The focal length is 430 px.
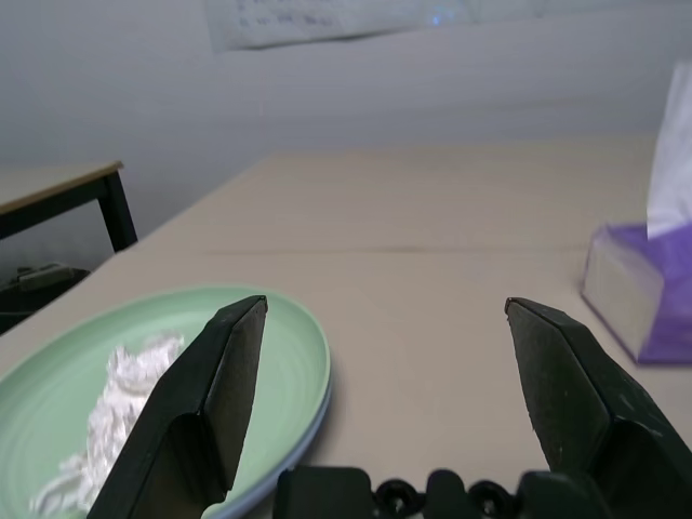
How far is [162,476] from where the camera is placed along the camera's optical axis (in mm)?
66

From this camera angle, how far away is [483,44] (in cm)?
122.6

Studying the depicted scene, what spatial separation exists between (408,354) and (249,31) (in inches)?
51.90

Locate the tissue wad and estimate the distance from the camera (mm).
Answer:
[108, 416], 200 mm

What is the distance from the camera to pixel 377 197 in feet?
2.103

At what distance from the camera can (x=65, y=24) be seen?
53.97 inches

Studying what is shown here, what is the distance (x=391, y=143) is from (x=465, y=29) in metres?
0.381

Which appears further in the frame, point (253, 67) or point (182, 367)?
point (253, 67)

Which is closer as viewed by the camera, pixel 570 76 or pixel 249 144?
pixel 570 76

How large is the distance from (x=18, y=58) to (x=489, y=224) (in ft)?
5.640

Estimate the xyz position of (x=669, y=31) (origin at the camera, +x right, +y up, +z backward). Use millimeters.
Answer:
(876, 625, -1157)

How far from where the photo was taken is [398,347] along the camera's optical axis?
299 mm

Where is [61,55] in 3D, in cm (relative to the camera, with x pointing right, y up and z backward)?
(-96.4, 69.1, -141.6)

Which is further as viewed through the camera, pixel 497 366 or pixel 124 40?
pixel 124 40

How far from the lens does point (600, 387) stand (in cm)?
7.9

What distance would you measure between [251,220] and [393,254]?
0.240 m

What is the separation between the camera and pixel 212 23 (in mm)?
1309

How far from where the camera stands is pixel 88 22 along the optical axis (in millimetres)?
1360
